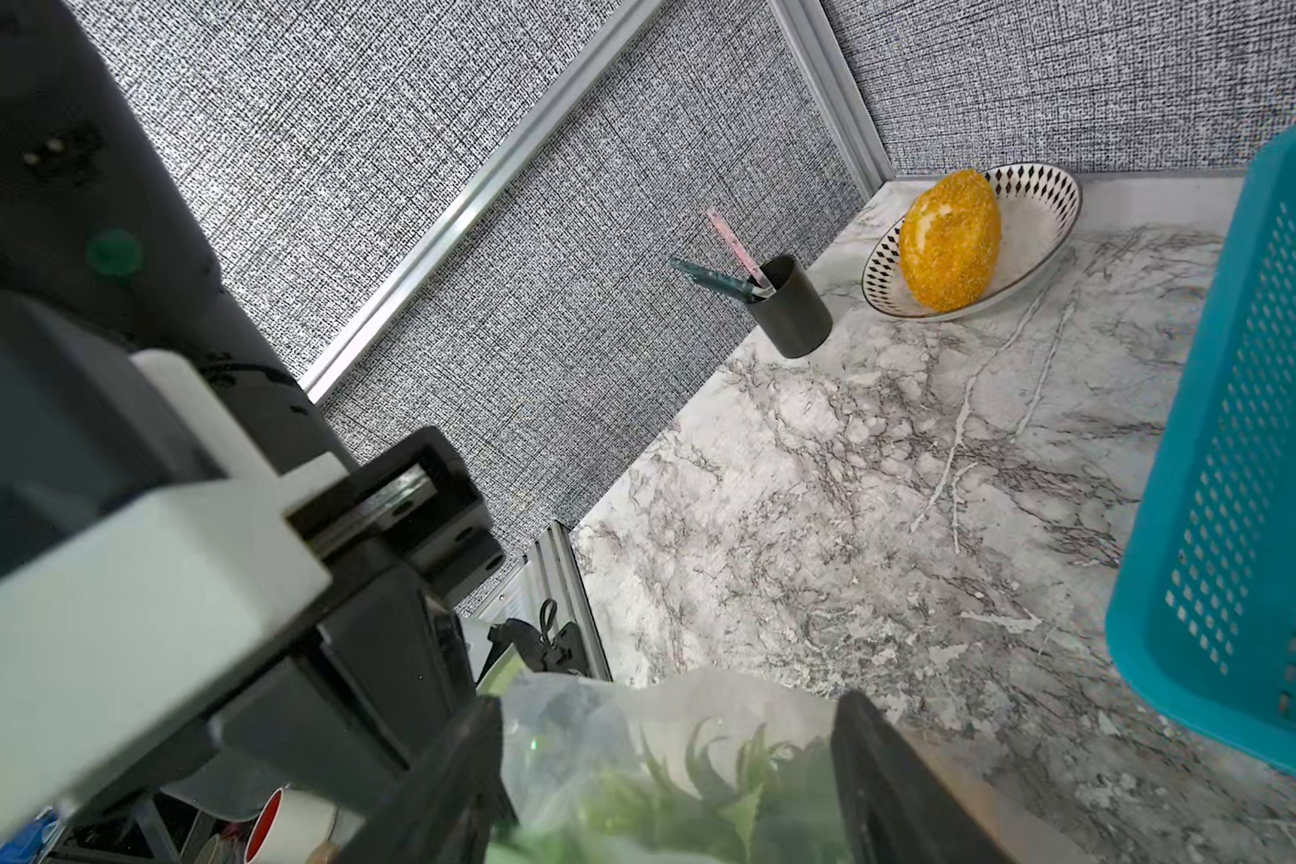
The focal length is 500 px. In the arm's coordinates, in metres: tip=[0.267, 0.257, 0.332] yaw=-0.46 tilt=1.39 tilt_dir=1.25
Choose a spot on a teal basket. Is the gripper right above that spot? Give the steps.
Teal basket: at (1261, 596)
Where the gripper would land: below the picture
Error right in the picture ≈ 0.169 m
Error up in the picture ≈ 0.119 m
Picture right, in the arm's axes = (cos(yaw), sin(yaw)) = (cos(-0.46), sin(-0.46)) = (0.896, -0.444)
Picture up, in the arm's axes = (-sin(yaw), cos(yaw)) = (0.444, 0.896)
Move = error right * picture right + error up * picture up = 0.169 * (0.896, -0.444) + 0.119 * (0.444, 0.896) = (0.204, 0.032) m
Target = tip + move = (0.267, 0.257) + (0.204, 0.032) = (0.471, 0.289) m
Distance to move = sqrt(0.204^2 + 0.032^2) = 0.206 m
Lined up (within 0.02 m)? 0.206 >= 0.02, so no
